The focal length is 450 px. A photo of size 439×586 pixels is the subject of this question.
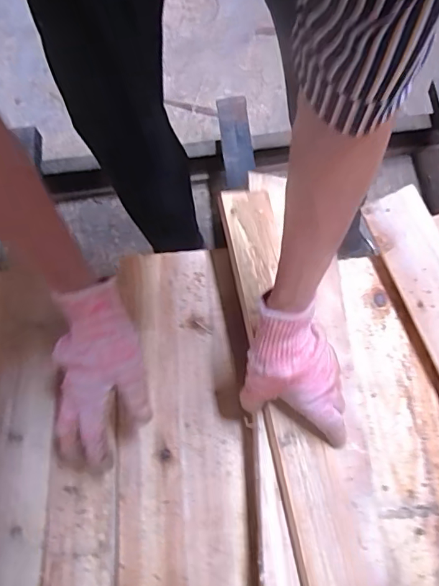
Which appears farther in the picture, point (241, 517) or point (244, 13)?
point (244, 13)

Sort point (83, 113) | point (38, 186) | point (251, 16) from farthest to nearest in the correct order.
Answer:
point (251, 16), point (83, 113), point (38, 186)

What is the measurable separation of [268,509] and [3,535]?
0.307 meters

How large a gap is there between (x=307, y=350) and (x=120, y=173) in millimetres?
367

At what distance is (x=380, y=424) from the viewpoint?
498 mm

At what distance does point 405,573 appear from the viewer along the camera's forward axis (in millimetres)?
434

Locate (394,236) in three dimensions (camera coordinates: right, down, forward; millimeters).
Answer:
(222, -68, 557)

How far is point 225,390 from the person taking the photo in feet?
1.751

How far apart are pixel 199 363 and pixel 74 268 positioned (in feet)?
0.656

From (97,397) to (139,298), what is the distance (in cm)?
19.4

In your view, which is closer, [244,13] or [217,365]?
[217,365]

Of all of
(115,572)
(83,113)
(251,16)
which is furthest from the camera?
(251,16)

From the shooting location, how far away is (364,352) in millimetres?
535

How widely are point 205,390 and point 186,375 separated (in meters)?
0.030

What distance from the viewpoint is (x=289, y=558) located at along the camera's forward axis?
1.382 feet

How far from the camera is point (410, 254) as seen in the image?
1.787 feet

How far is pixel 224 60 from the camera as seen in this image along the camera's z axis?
1.243 m

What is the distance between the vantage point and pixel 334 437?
0.441 meters

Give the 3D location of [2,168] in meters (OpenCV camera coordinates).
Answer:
(-0.165, -0.093, 0.384)

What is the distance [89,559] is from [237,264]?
365 millimetres

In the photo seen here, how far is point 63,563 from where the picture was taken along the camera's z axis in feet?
1.598

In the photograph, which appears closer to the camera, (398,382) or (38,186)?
(38,186)

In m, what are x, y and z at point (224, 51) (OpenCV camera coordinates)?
(0.021, -0.614, 1.253)
